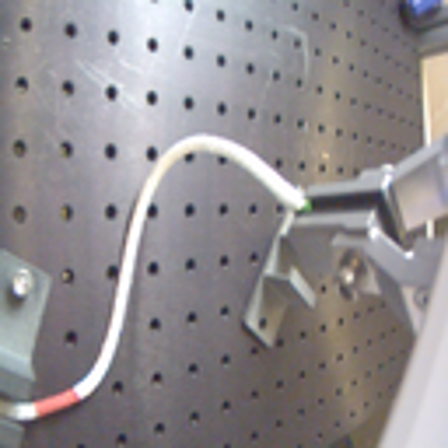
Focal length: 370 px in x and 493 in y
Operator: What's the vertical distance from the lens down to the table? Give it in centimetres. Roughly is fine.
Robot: 19
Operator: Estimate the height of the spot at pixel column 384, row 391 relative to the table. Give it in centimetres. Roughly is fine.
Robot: 0
